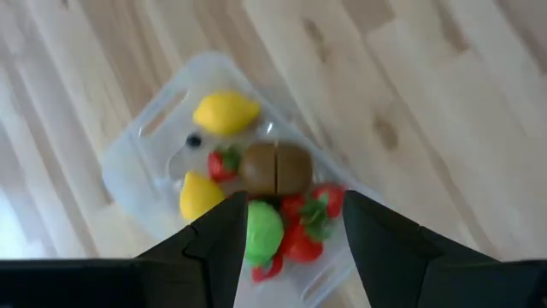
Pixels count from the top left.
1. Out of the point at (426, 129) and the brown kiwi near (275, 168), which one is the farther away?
point at (426, 129)
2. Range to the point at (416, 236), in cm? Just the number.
6.9
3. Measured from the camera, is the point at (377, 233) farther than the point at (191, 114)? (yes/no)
No
